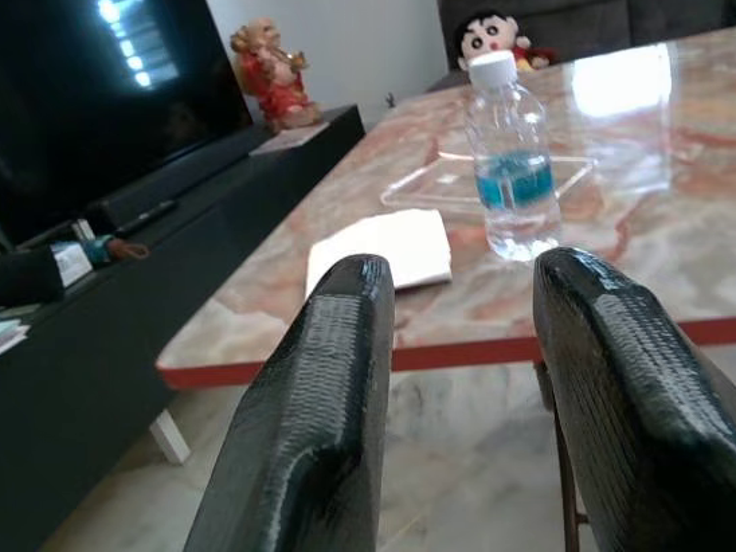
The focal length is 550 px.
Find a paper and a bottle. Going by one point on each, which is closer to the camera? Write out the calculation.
Paper: at (410, 237), depth ≈ 42.4 cm
Bottle: at (505, 121), depth ≈ 34.8 cm
Compare the depths: 34.8 < 42.4
Closer: bottle
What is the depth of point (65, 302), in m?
1.017
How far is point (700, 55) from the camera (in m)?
0.864
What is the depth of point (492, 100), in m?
0.344
